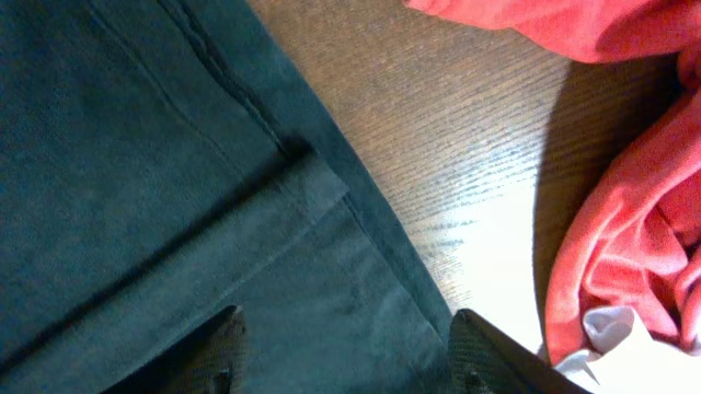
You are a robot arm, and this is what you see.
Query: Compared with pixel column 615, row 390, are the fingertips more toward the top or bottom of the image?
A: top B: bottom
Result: A
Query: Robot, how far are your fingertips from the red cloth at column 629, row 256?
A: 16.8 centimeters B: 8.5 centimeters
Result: A
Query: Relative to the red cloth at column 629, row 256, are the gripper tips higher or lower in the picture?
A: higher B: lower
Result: B
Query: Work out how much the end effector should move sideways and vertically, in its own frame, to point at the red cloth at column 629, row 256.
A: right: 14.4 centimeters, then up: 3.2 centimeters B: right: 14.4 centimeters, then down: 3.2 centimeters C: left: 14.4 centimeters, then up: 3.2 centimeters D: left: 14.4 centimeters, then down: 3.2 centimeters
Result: B
